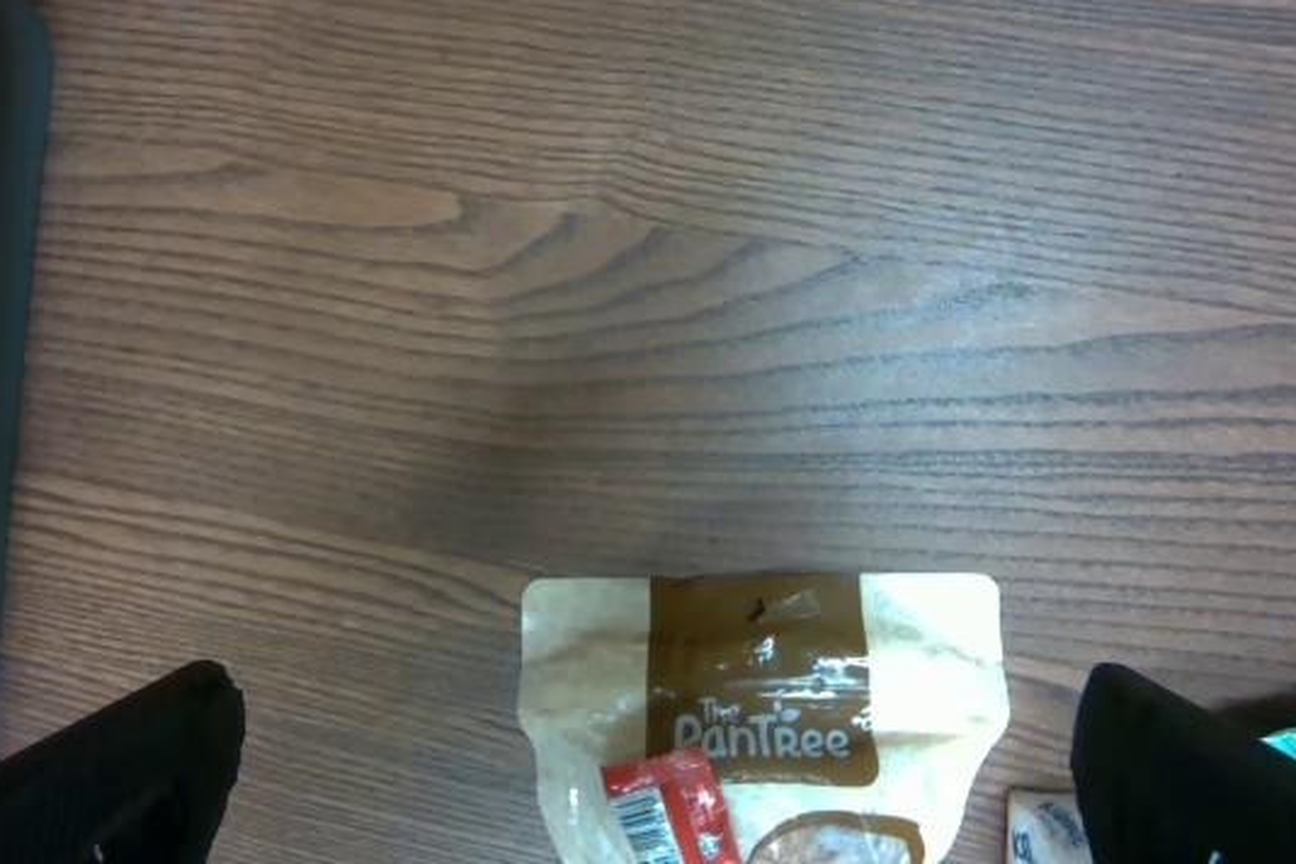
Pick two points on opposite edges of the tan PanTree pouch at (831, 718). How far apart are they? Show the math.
Physical size ≈ 15.5 cm
Endpoints: (520, 718), (1005, 718)
Apparent size = 1005 - 520 = 485 px
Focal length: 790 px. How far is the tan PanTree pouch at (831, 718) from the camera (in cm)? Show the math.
Distance from the camera = focal length × physical size / apparent size = 790 × 15.5 / 485 = 25.2 cm
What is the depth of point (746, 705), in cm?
24.7
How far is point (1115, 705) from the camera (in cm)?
8.9
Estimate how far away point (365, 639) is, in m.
0.28
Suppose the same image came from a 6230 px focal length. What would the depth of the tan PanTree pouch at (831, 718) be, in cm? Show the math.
Distance from the camera = focal length × physical size / apparent size = 6230 × 15.5 / 485 = 199.1 cm
